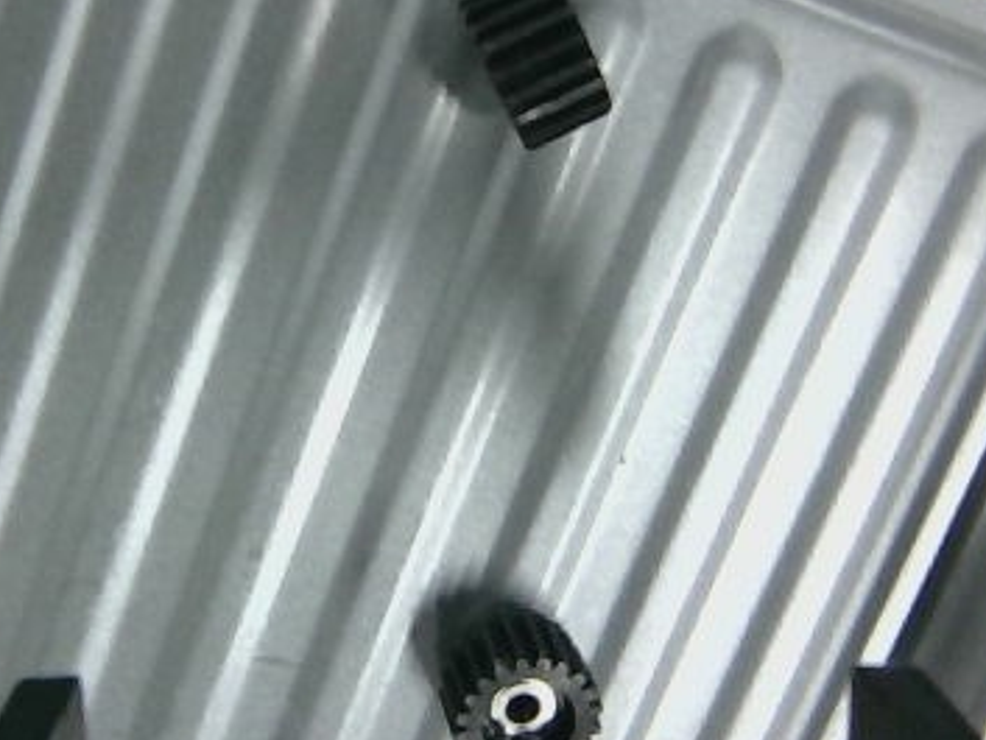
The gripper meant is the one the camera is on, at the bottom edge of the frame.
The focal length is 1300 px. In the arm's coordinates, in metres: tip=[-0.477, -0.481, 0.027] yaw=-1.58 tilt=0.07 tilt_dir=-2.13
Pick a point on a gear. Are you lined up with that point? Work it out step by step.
Gear: at (520, 696)
Going straight down, the gripper lands at: (433, 606)
Gap right in the image ≈ 0.011 m
Gap up in the image ≈ -0.011 m
Image right, in the arm's axes = (cos(yaw), sin(yaw)) = (cos(-1.58), sin(-1.58)) = (-0.009, -1.000)
Image up, in the arm's axes = (-sin(yaw), cos(yaw)) = (1.000, -0.009)
Move = gap right × image right + gap up × image up = 0.011 × (-0.009, -1.000) + (-0.011) × (1.000, -0.009) = (-0.011, -0.011) m
Target = tip + move = (-0.477, -0.481) + (-0.011, -0.011) = (-0.488, -0.492) m
Length of the move = √((-0.011)² + (-0.011)²) = 0.016 m
Lined up (within 0.02 m)? 0.016 < 0.02, so yes
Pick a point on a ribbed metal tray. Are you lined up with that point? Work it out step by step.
Ribbed metal tray: at (99, 300)
Going straight down, the gripper lands at: (433, 606)
Gap right in the image ≈ -0.045 m
Gap up in the image ≈ 0.048 m
Image right, in the arm's axes = (cos(yaw), sin(yaw)) = (cos(-1.58), sin(-1.58)) = (-0.009, -1.000)
Image up, in the arm's axes = (-sin(yaw), cos(yaw)) = (1.000, -0.009)
Move = gap right × image right + gap up × image up = -0.045 × (-0.009, -1.000) + 0.048 × (1.000, -0.009) = (0.048, 0.045) m
Target = tip + move = (-0.477, -0.481) + (0.048, 0.045) = (-0.429, -0.436) m
Length of the move = √(0.048² + 0.045²) = 0.066 m
Lined up (within 0.02 m)? 0.066 ≥ 0.02, so no
